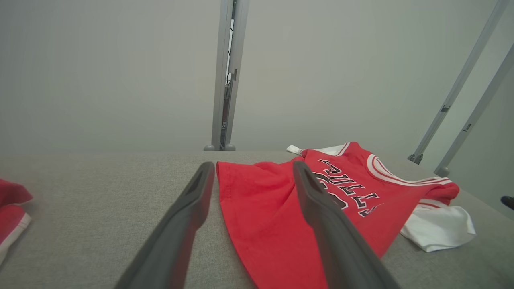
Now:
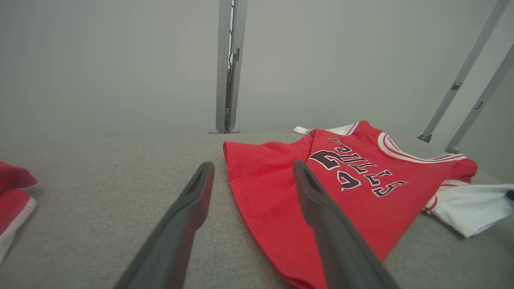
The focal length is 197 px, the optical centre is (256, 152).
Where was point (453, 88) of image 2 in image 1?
[442, 110]
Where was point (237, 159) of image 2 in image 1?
[229, 180]
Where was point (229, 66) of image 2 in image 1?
[227, 83]
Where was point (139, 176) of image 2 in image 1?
[132, 194]
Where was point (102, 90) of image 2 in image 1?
[101, 103]
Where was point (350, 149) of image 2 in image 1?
[339, 170]
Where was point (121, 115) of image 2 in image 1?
[118, 128]
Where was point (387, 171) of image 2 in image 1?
[374, 194]
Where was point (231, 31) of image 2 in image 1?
[229, 52]
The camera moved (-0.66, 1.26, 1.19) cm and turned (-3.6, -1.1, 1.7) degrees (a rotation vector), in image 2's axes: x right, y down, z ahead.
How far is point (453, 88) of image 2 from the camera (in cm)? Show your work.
Match in image 1: (442, 110)
Lens distortion: too large to triangulate
Depth by eye ≈ 86.8 cm
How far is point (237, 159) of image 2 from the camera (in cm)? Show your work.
Match in image 1: (229, 180)
Lens distortion: small
With the camera's turn undone = (229, 180) rotated by (3.6, 1.1, -1.7) degrees = (234, 168)
Disparity in y = 168 − 159 = 9 px, too small to triangulate
Depth by eye ≈ 27.1 cm
